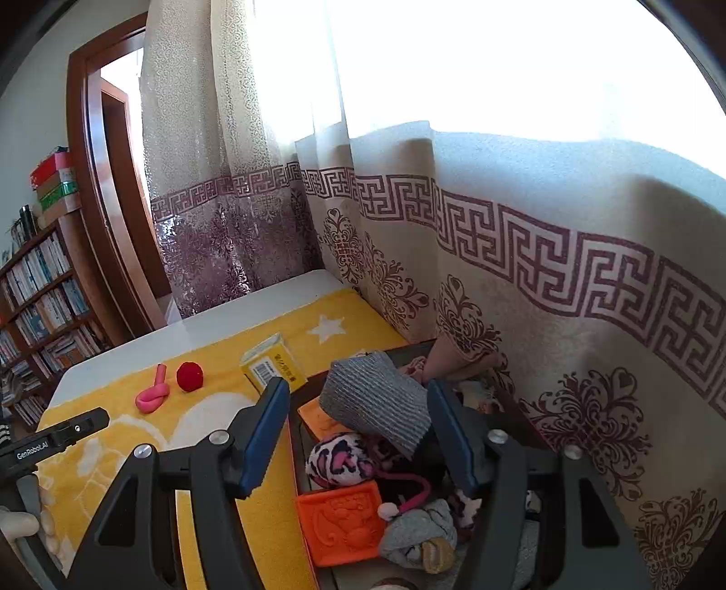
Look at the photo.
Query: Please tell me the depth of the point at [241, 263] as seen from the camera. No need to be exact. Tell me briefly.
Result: The point at [241, 263] sits 70 centimetres from the camera.
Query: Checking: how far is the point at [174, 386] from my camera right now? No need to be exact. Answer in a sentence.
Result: Looking through the camera, the point at [174, 386] is about 34 centimetres away.
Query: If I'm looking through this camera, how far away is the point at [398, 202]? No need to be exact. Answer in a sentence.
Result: The distance from the camera to the point at [398, 202] is 26 centimetres.
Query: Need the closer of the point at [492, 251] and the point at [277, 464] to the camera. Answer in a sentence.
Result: In the comparison between the point at [492, 251] and the point at [277, 464], the closer to the camera is the point at [492, 251].
